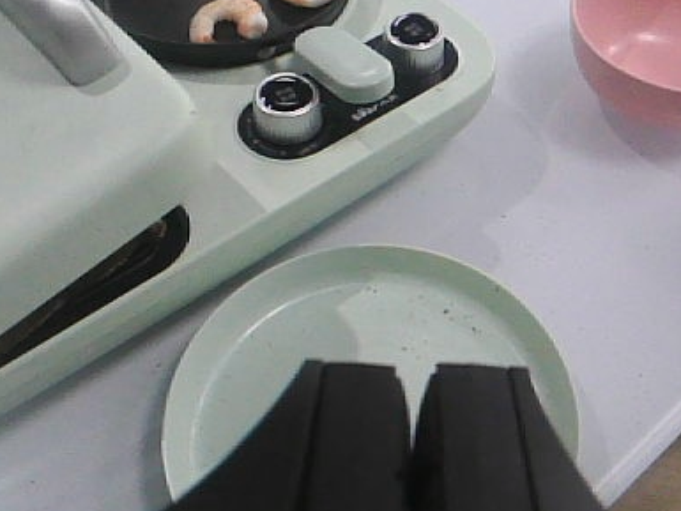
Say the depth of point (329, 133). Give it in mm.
438 millimeters.
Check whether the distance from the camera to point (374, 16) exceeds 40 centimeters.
Yep.
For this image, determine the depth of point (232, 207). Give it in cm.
41.5 centimeters.
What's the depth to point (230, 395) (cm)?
41.4 centimeters.
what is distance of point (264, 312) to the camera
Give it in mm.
437 millimeters.
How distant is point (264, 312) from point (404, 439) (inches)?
13.5 inches.
